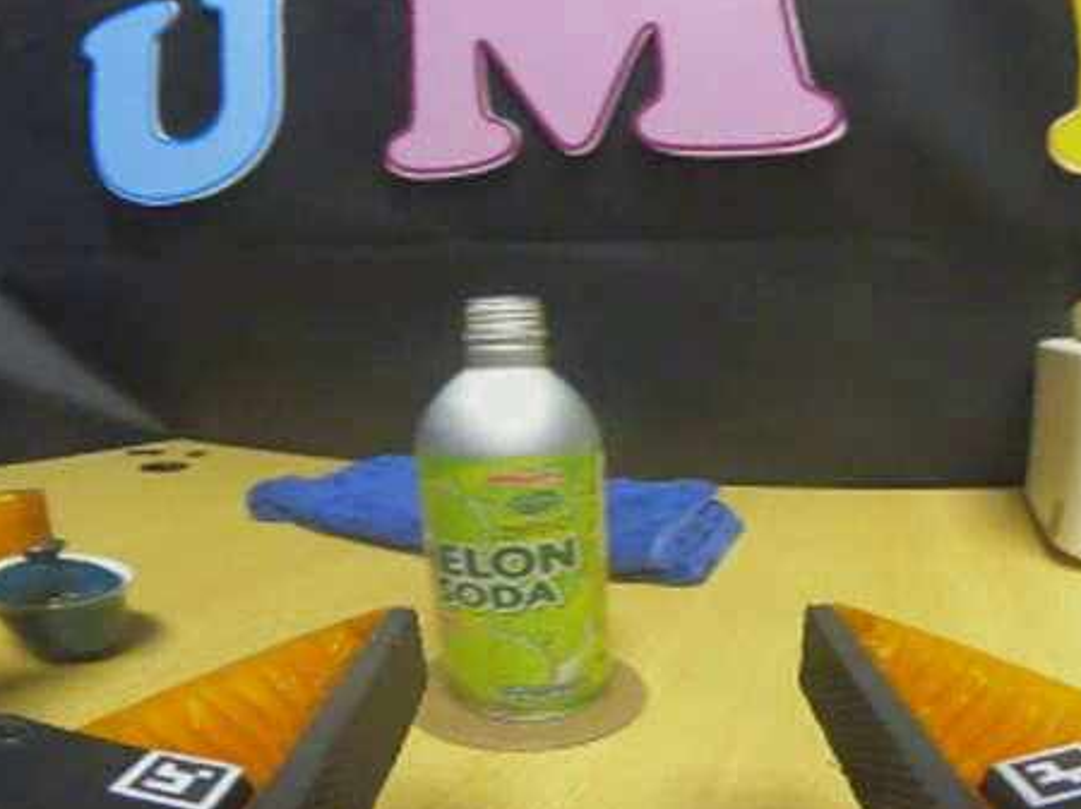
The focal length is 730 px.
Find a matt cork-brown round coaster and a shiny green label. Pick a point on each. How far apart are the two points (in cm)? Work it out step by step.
Matt cork-brown round coaster: pixel (616, 716), depth ≈ 26.5 cm
Shiny green label: pixel (515, 514), depth ≈ 24.9 cm
Offset across the image ≈ 10.8 cm
Depth offset = 26.5 − 24.9 = 1.6 cm
Distance = √(offset across the image² + depth offset²) = √(10.8² + 1.6²) = 10.9 cm
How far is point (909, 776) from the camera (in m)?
0.081
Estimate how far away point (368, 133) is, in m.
0.626
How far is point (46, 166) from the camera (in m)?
0.623
